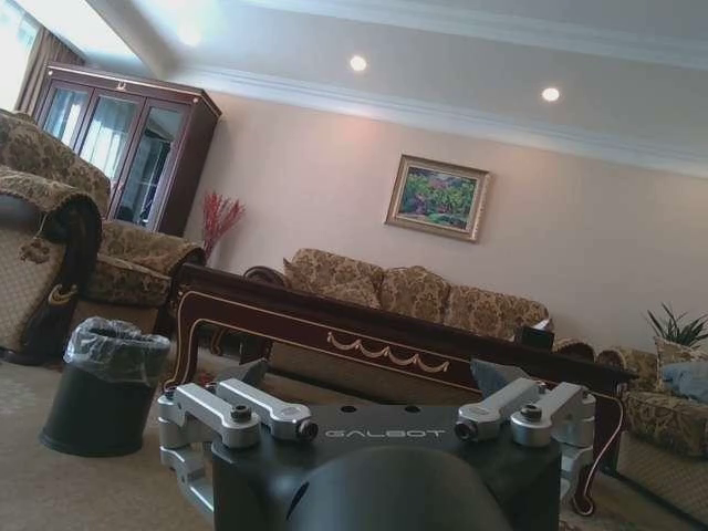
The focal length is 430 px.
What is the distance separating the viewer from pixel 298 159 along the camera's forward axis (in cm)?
402.5

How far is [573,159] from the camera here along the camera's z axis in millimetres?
3734

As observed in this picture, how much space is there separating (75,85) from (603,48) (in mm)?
4332

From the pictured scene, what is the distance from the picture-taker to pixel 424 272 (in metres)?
3.509

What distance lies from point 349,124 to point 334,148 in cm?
27.0

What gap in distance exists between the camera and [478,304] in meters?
3.327

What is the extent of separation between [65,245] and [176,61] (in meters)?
3.376

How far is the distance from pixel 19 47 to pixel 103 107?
2.803 ft

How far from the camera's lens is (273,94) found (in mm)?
4157

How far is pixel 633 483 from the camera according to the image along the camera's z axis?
2.129m

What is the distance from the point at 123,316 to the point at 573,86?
3.392m

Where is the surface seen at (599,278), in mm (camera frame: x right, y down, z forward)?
(2060, 80, 3555)

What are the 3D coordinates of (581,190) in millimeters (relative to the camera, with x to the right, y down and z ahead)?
(1983, -665, 3684)

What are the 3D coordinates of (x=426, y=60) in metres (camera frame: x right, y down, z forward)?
(0.600, -1.622, 3.356)

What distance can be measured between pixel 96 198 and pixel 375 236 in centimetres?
216.0

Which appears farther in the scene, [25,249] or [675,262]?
[675,262]

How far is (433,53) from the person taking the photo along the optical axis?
3264 millimetres

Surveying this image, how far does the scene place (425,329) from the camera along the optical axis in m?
1.580

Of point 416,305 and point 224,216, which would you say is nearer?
point 416,305

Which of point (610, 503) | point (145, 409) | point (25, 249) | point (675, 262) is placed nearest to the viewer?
point (145, 409)

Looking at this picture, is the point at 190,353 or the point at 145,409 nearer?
the point at 145,409

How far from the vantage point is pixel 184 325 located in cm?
170.3

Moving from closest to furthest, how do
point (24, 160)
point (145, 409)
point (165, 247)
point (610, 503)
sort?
point (145, 409) < point (610, 503) < point (24, 160) < point (165, 247)
